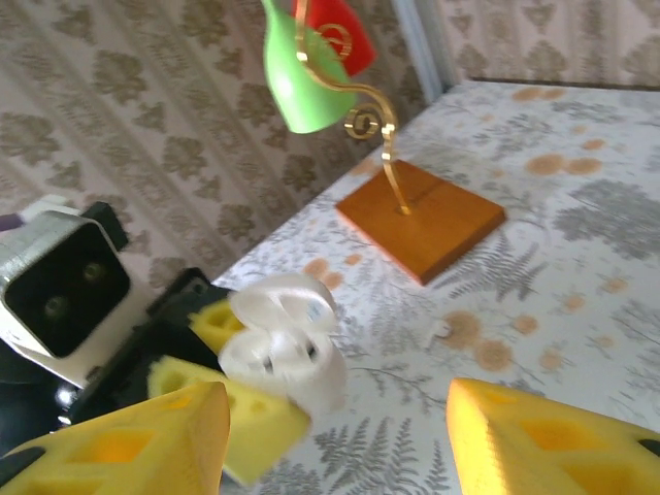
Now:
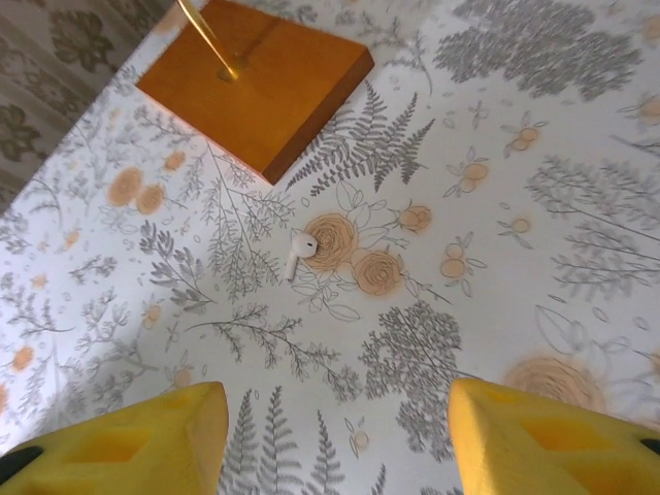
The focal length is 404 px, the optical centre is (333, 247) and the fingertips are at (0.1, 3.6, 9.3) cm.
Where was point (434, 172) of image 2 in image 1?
[543, 297]
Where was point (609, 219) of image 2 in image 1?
out of view
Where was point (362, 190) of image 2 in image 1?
[488, 300]
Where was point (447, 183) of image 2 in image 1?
[551, 305]
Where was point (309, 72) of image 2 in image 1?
[460, 218]
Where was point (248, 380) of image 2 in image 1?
[386, 410]
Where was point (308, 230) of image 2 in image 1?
[445, 319]
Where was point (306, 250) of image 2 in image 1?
[443, 331]
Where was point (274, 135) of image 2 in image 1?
[430, 254]
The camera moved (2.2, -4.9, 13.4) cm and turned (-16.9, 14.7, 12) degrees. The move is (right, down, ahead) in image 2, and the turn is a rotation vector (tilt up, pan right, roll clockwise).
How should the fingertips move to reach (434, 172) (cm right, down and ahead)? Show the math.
In image 1: (543, 297)
Lens distortion: small
Without the rotation = (543, 297) rotated by (16.9, -14.7, -12) degrees = (421, 146)
Shift in y = 146 - 172 = -26 px
Pixels from centre = 146 - 247 = -101 px
Depth = (focal length * move down - pixels from centre * move ahead) / shift = (404 * (-4.9) - (-101) * 13.4) / (-26) = (-1979.6 - (-1353.4)) / (-26) = -626.2 / (-26) = 24.1 cm
Right of the camera = (x - centre x) * depth / focal length = (434 - 333) * 24.1 / 404 = 6.0 cm
Down from the camera = (y - centre y) * depth / focal length = (172 - 247) * 24.1 / 404 = -4.5 cm
From the fingertips = (right, down, depth) - fingertips = (6.0, -4.5, 24.1) - (0.1, 3.6, 9.3) = (5.9, -8.1, 14.8) cm
Would closing now pinch that exact spot? no
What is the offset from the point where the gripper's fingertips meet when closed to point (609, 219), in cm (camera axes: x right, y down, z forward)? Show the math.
In image 1: out of view, so can't triangulate
Depth by eye: about 20.1 cm
Right of the camera: about 14.0 cm
Down from the camera: about -1.4 cm
From the fingertips = (right, down, depth) - fingertips = (14.0, -1.4, 20.1) - (0.1, 3.6, 9.3) = (13.9, -5.0, 10.8) cm
Would closing now pinch that exact spot? no
